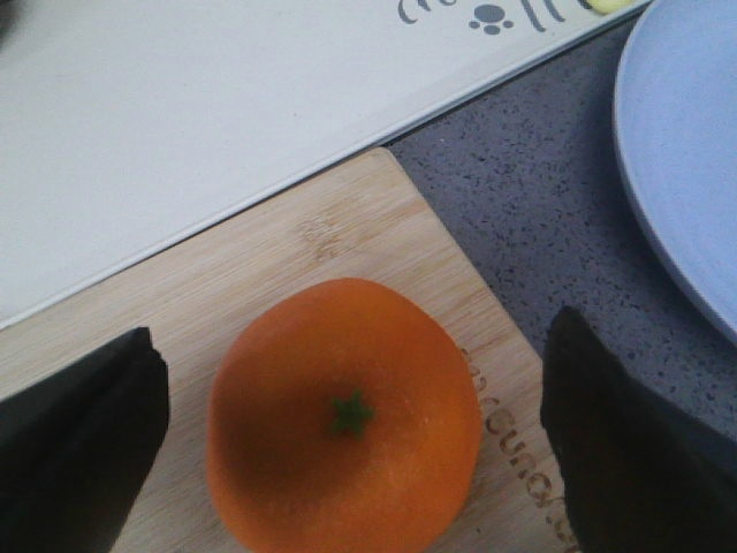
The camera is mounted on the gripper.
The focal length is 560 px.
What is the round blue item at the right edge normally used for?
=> Serving or holding food
the depth at point 40,153? Give it in m.
=> 0.242
which one is more distant point 450,77 or point 280,525
=> point 450,77
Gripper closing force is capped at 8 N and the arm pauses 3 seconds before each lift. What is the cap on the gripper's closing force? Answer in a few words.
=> 8 N
please estimate depth for the orange near 347,414
Give it in m.
=> 0.133
Taking depth into account, what's the distance between point 450,77 and point 40,153? Give it in m.
=> 0.182
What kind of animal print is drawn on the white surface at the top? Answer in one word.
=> Paw
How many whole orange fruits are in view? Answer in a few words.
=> Just one
